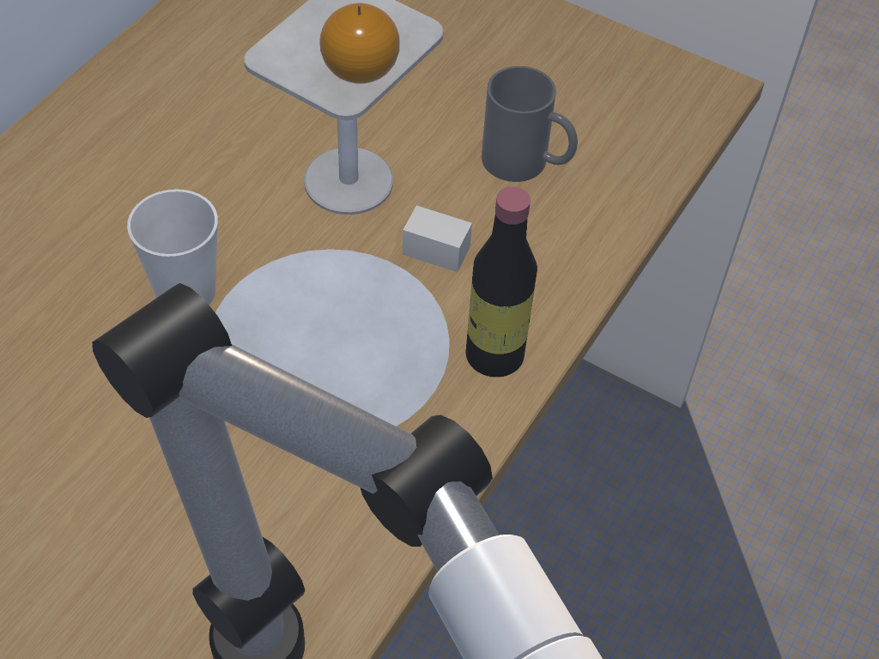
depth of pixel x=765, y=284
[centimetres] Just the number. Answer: 248
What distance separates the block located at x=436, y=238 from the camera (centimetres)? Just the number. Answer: 137
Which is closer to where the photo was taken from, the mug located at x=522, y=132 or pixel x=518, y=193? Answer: pixel x=518, y=193
